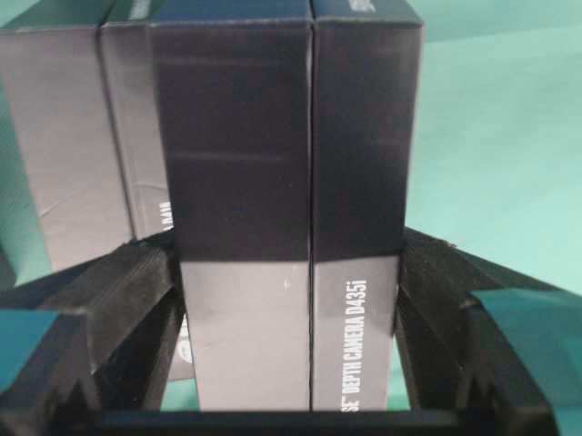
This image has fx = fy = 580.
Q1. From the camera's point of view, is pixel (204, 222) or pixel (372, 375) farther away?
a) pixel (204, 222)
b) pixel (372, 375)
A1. b) pixel (372, 375)

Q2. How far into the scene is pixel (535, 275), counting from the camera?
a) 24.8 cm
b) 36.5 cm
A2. b) 36.5 cm

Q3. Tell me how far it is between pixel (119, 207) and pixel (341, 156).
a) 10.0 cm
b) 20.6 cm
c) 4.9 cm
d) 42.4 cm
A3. a) 10.0 cm

